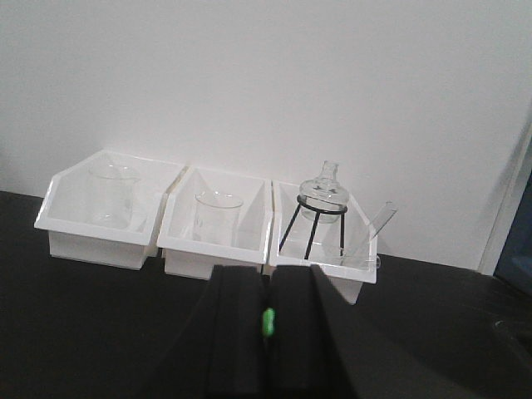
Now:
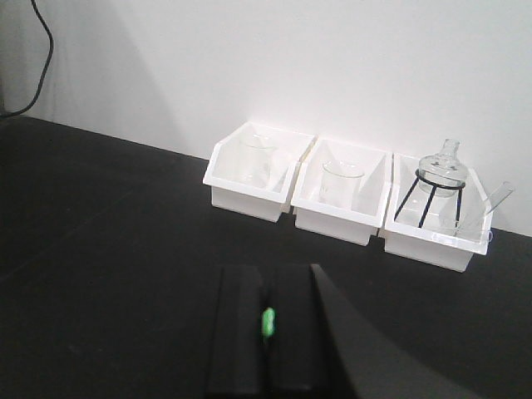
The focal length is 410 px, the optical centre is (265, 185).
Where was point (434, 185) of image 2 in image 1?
[317, 211]
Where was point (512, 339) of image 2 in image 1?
hidden
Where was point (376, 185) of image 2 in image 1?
[257, 216]
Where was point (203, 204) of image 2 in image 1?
[37, 256]
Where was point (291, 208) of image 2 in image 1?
[159, 250]
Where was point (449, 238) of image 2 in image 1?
[337, 268]
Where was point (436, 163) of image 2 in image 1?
[318, 187]
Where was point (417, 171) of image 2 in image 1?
[299, 197]
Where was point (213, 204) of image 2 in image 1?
[51, 254]
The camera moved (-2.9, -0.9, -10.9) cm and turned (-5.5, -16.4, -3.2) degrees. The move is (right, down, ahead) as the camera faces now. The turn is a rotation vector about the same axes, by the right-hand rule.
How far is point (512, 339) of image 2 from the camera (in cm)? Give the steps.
Same point in image 1: hidden, so can't triangulate
Depth by eye ≈ 54.4 cm
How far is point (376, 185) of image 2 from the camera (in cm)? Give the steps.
Same point in image 1: (257, 216)
Lens distortion: small
Without the rotation = (257, 216) rotated by (5.5, 16.4, 3.2) degrees = (376, 180)
Shift in y = 180 - 185 = -5 px, too small to triangulate
Depth by eye ≈ 73.6 cm
